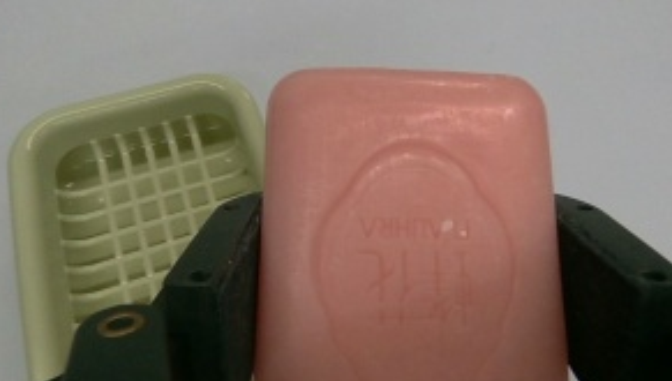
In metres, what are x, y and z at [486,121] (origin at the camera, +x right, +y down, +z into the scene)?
(0.026, -0.012, 0.085)

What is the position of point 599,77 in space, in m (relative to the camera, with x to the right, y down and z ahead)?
(0.122, -0.052, 0.229)

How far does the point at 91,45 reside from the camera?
0.745 ft

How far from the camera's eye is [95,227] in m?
0.174

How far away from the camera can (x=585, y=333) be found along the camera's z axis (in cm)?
7.8

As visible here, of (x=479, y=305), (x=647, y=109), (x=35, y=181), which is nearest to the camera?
(x=479, y=305)

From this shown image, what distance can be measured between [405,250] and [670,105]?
0.208 meters

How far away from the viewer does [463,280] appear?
7.9 centimetres

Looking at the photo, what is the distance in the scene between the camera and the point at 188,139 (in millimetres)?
190

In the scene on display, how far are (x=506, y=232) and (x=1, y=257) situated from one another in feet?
0.605

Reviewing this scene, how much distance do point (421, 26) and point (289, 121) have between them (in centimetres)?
17.2

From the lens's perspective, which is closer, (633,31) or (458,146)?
(458,146)

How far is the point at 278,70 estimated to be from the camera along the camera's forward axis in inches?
8.84

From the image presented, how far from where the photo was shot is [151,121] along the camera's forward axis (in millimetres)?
184

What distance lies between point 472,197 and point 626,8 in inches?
8.89

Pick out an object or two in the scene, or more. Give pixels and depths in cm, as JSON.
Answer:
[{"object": "pale green soap dish", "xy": [130, 211], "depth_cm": 17.7}]

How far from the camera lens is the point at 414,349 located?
0.251 feet

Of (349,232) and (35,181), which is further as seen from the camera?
(35,181)
